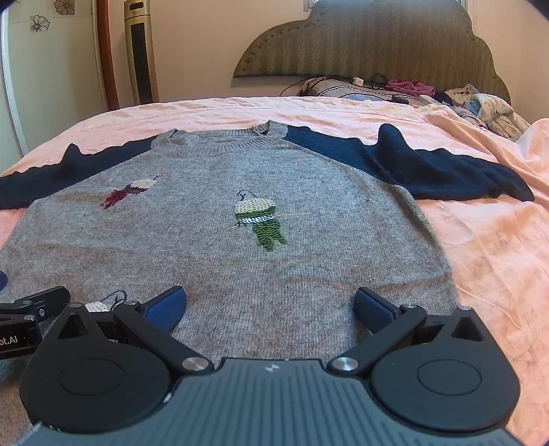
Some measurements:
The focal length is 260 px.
Question: At what distance from the camera does the point at (161,234) appear?
Answer: About 18.8 centimeters

Question: The point at (163,270) from the point at (161,234), distance?
Answer: About 3.9 centimeters

Question: What is the depth value of the point at (312,168)?
Answer: About 27.2 centimeters

Question: Distance to the point at (218,15) exceeds distance to the point at (163,270) by how much?
Answer: About 78.4 centimeters

Question: How far is the point at (57,160) from me, looking through this camera?
Answer: About 34.1 centimeters

Question: So how far is the point at (312,168) from the point at (218,15)?
Answer: About 127.0 centimeters

Question: How far is the point at (162,248) from where the picture was taken?
Answer: About 17.6 centimeters

Question: How far does the camera sit from the point at (325,240)?
Answer: About 18.3 centimeters

